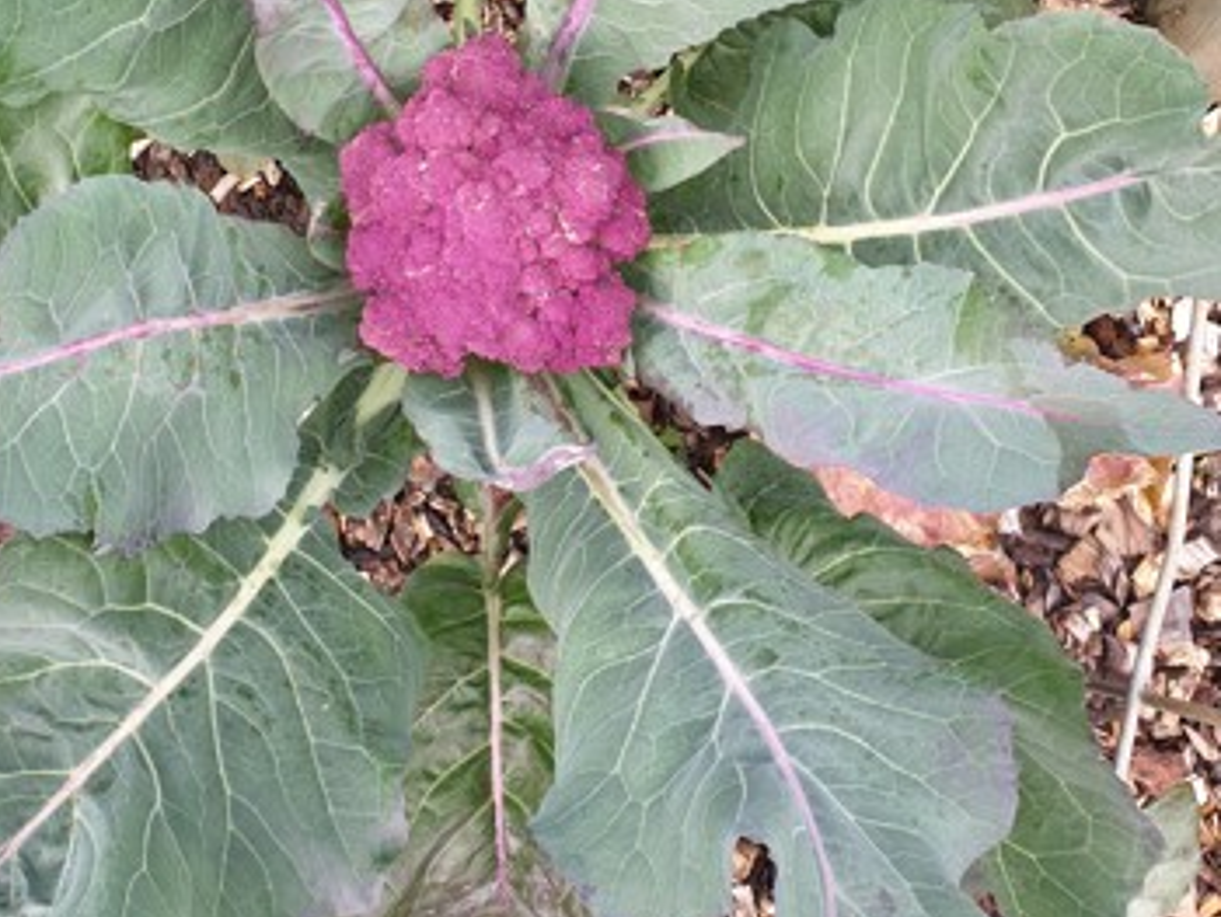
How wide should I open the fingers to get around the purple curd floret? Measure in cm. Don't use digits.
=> twelve centimetres
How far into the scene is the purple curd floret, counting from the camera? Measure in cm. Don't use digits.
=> one hundred nine centimetres
